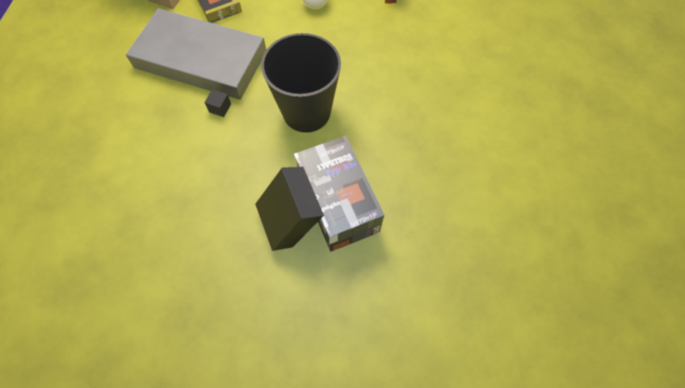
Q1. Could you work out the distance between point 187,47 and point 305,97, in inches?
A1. 8.5 inches

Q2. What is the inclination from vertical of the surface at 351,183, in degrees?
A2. 90°

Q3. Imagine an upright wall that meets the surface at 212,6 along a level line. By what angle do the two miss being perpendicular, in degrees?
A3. 2°

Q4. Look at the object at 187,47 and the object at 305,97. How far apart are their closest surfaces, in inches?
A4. 2.1 inches

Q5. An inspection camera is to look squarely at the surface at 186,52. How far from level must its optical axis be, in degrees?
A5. 90°

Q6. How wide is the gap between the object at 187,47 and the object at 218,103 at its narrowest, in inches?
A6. 0.4 inches

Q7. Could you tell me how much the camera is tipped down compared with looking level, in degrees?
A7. 66°

